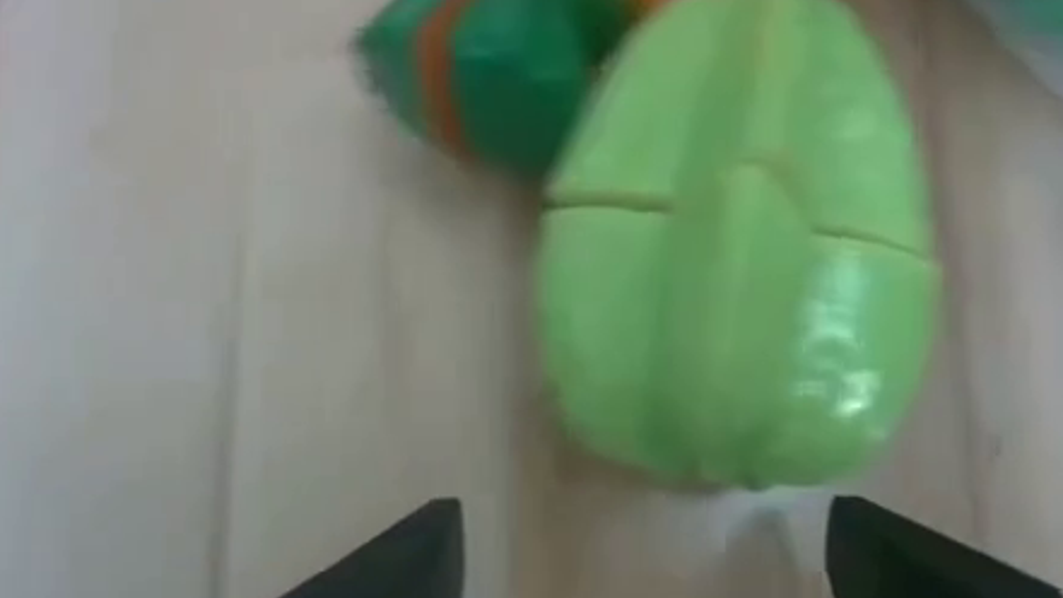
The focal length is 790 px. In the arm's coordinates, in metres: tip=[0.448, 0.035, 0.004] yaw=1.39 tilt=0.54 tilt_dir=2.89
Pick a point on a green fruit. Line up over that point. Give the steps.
Green fruit: at (741, 276)
Going straight down, the gripper lands at: (637, 527)
Offset right in the image: about 0.008 m
Offset up in the image: about 0.028 m
Image right, in the arm's axes = (cos(yaw), sin(yaw)) = (cos(1.39), sin(1.39)) = (0.180, 0.984)
Image up, in the arm's axes = (-sin(yaw), cos(yaw)) = (-0.984, 0.180)
Move = offset right * image right + offset up * image up = 0.008 * (0.180, 0.984) + 0.028 * (-0.984, 0.180) = (-0.026, 0.013) m
New position = tip + move = (0.448, 0.035) + (-0.026, 0.013) = (0.422, 0.048) m
Distance to move = sqrt((-0.026)^2 + 0.013^2) = 0.029 m
Lined up before the move (within 0.02 m)? 0.029 >= 0.02, so no
